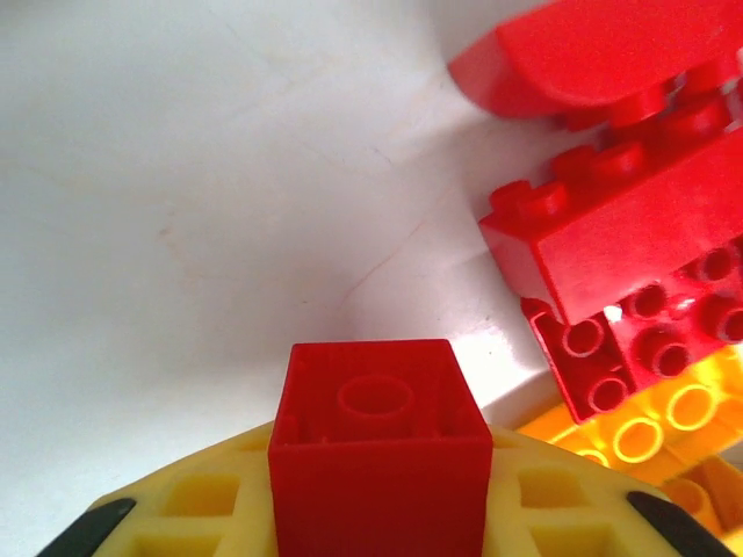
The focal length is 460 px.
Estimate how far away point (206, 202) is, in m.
0.102
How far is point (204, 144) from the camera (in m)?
0.099
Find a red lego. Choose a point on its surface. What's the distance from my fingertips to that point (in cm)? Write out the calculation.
Where the fingertips would meet: pixel (379, 447), depth: about 9.4 cm
Red lego: pixel (380, 449), depth: about 5.5 cm
Ahead = object depth - fingertip depth = 5.5 - 9.4 = -3.9 cm
Right of the fingertips: about -0.1 cm
Down from the fingertips: about -1.4 cm
Straight-line distance = sqrt(ahead^2 + right^2 + down^2) = sqrt((-3.9)^2 + (-0.1)^2 + (-1.4)^2) = 4.1 cm
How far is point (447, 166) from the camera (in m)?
0.106
